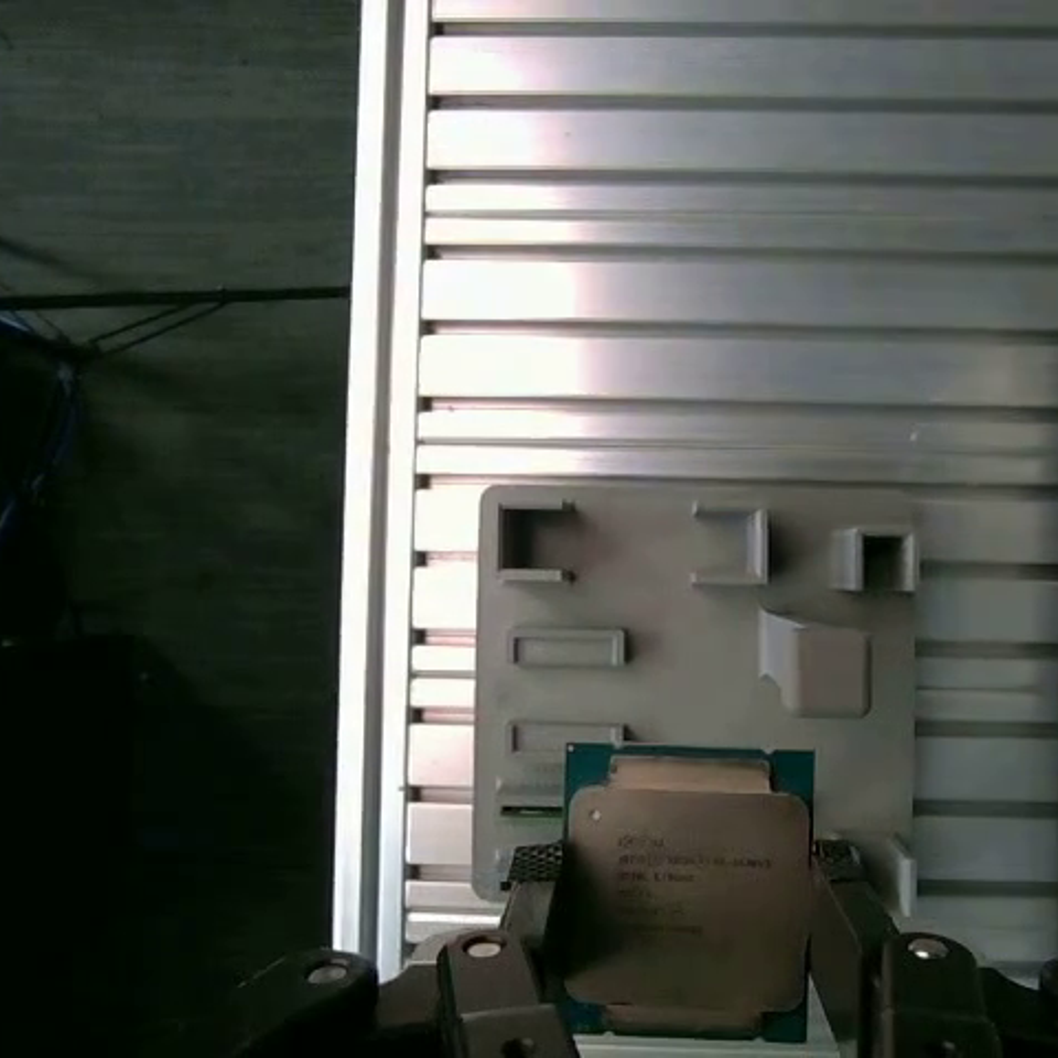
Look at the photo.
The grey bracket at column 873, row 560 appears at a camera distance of 0.420 meters.
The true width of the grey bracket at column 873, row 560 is 0.040 meters.
